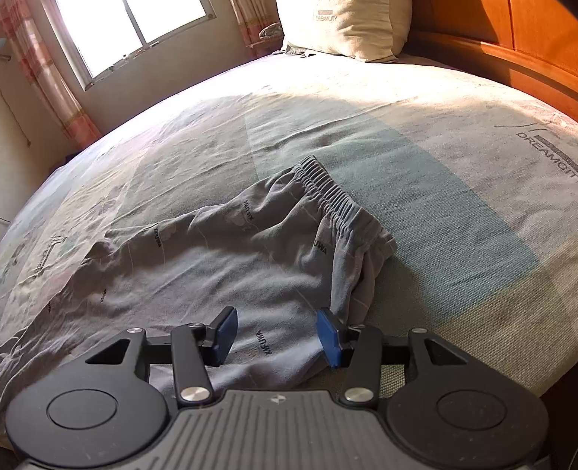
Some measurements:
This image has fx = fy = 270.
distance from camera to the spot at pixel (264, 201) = 228 millimeters
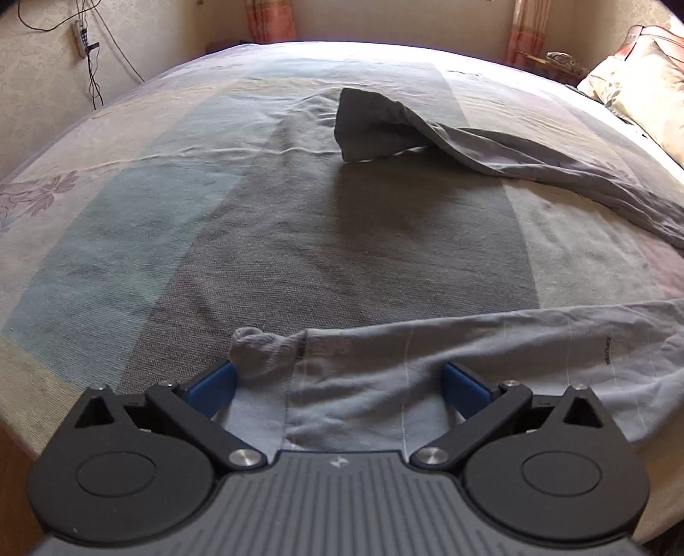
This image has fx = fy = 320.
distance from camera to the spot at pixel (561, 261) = 197 millimeters
